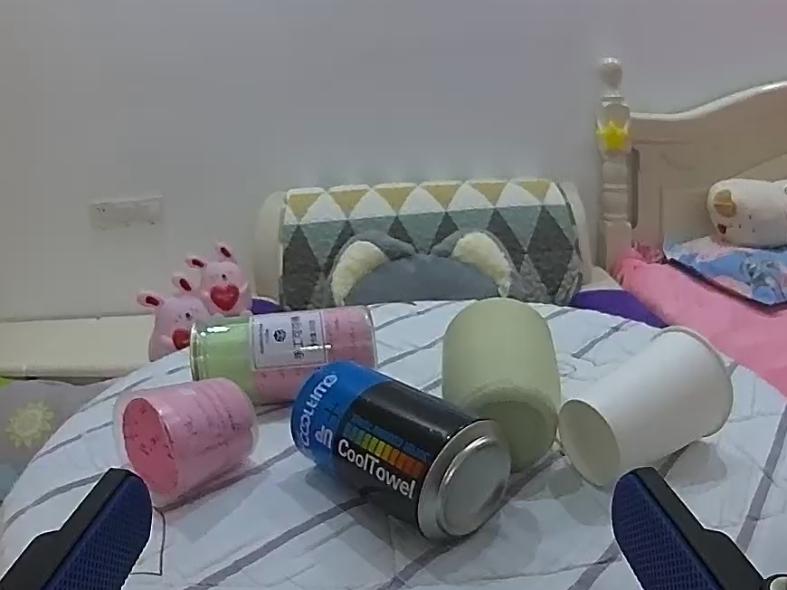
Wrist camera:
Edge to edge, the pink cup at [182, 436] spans 5.7 cm.
